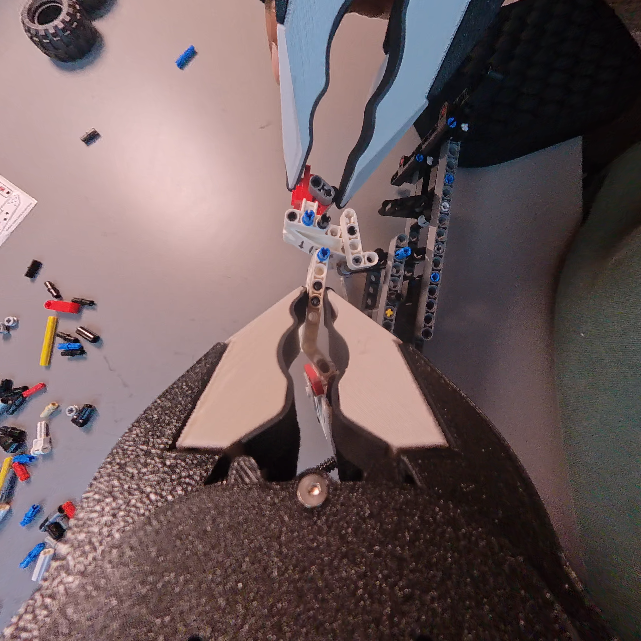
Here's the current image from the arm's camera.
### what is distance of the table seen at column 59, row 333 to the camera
21.6 cm.

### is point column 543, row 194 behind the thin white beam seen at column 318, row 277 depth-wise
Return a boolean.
True

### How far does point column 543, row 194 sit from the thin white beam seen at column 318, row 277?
21.5 cm.

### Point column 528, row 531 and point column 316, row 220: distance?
13.7 cm.

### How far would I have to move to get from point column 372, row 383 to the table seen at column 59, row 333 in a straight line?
26.3 cm.

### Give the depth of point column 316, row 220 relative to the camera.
14.3 cm.

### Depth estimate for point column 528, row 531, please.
5.0 cm.

